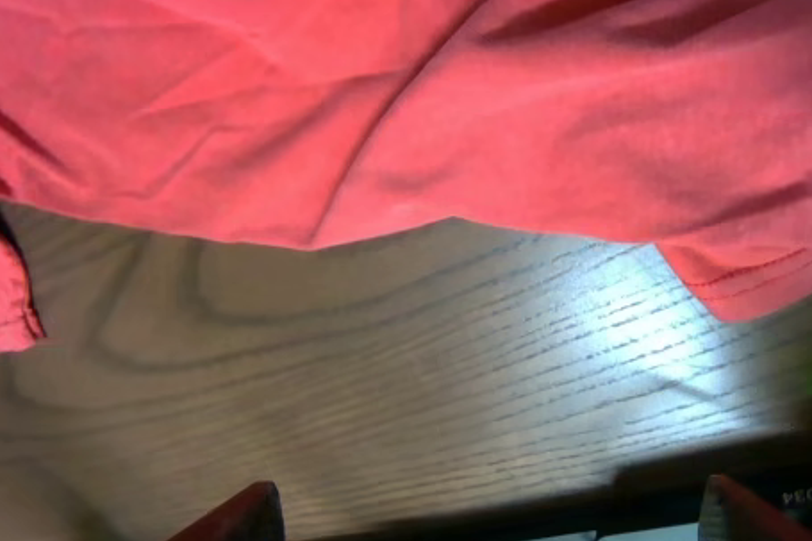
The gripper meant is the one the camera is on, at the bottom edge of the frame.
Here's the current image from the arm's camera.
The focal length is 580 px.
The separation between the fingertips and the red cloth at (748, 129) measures 140 mm.
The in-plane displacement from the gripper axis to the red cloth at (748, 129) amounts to 77 mm to the right and 50 mm up.
